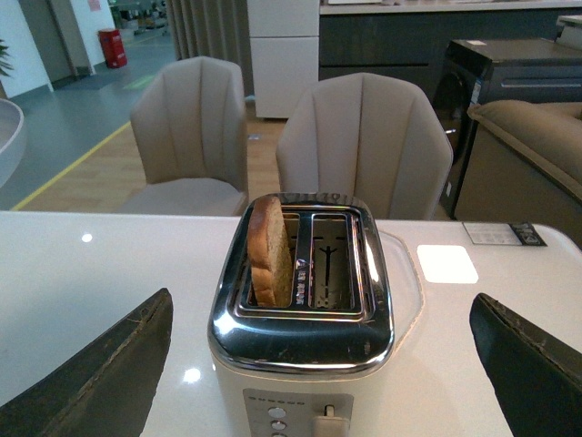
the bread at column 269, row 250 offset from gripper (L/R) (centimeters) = 2.8 to the left
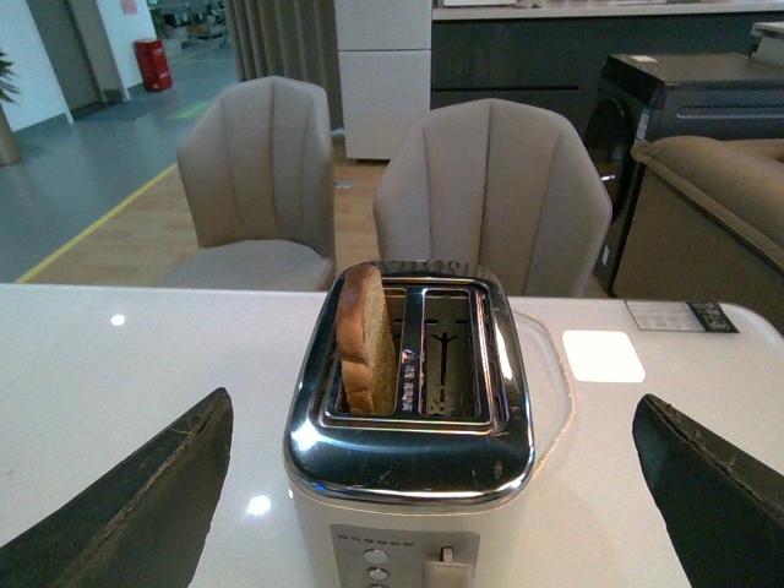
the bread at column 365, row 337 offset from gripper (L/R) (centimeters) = 2.6 to the left
